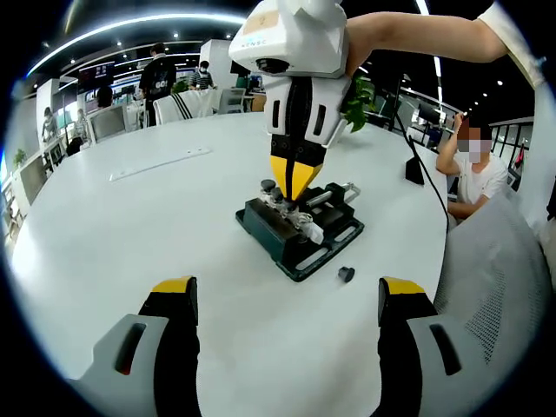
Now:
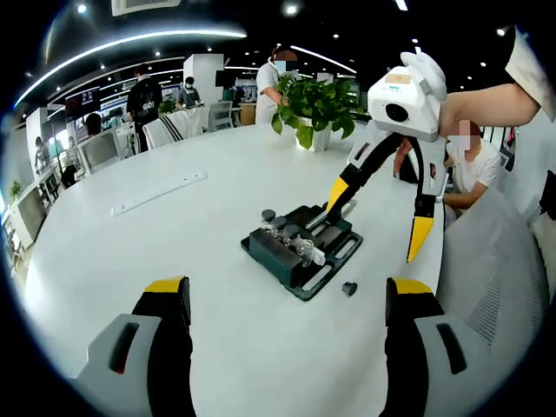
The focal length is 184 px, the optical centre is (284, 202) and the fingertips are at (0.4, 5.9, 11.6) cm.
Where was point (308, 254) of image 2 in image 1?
[305, 230]
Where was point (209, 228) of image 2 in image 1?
[206, 199]
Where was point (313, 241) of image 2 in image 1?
[312, 215]
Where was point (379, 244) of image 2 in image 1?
[380, 234]
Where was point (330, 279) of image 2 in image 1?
[326, 262]
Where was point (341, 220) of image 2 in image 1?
[344, 204]
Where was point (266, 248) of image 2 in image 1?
[261, 218]
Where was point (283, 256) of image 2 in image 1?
[278, 228]
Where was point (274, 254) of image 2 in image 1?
[270, 225]
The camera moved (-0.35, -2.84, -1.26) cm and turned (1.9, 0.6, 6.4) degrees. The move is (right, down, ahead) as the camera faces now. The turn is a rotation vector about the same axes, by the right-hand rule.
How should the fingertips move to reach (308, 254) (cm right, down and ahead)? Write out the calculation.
Same point in image 1: (305, 230)
Lens distortion: too large to triangulate
Estimated depth ≈ 21.0 cm
Right of the camera ≈ 2.9 cm
Down from the camera ≈ 6.3 cm
Offset = (right, down, depth) - fingertips = (2.9, 6.3, 21.0) - (0.4, 5.9, 11.6) = (2.5, 0.4, 9.4) cm
Is that point where the fingertips would close? no
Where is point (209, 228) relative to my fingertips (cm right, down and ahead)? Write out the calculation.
Same point in image 1: (206, 199)
Lens distortion: too large to triangulate
Estimated depth ≈ 30.4 cm
Right of the camera ≈ -13.2 cm
Down from the camera ≈ 4.8 cm
Offset = (right, down, depth) - fingertips = (-13.2, 4.8, 30.4) - (0.4, 5.9, 11.6) = (-13.6, -1.1, 18.8) cm
Is that point where the fingertips would close? no
